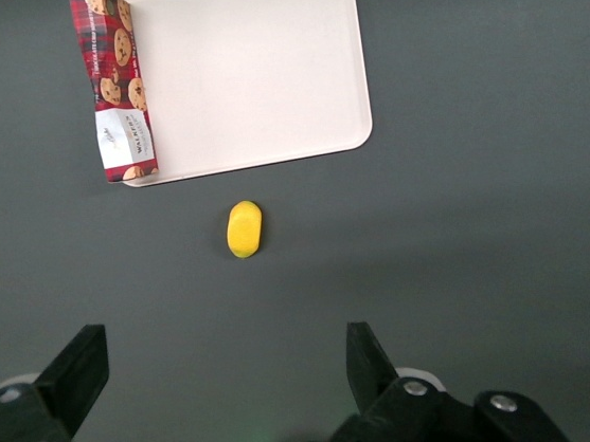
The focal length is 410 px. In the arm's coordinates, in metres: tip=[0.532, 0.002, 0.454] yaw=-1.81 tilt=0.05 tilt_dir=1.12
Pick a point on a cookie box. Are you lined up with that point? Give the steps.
Cookie box: pixel (114, 83)
Going straight down, the gripper lands at: (257, 182)
Gap right in the image ≈ -0.182 m
Gap up in the image ≈ 0.138 m
Image right, in the arm's axes = (cos(yaw), sin(yaw)) = (cos(-1.81), sin(-1.81)) = (-0.237, -0.972)
Image up, in the arm's axes = (-sin(yaw), cos(yaw)) = (0.972, -0.237)
Move = gap right * image right + gap up * image up = -0.182 * (-0.237, -0.972) + 0.138 * (0.972, -0.237) = (0.177, 0.144) m
Goal = tip + move = (0.532, 0.002) + (0.177, 0.144) = (0.709, 0.146) m
Distance to move = sqrt(0.177^2 + 0.144^2) = 0.228 m
Lined up (within 0.02 m)? 0.228 >= 0.02, so no
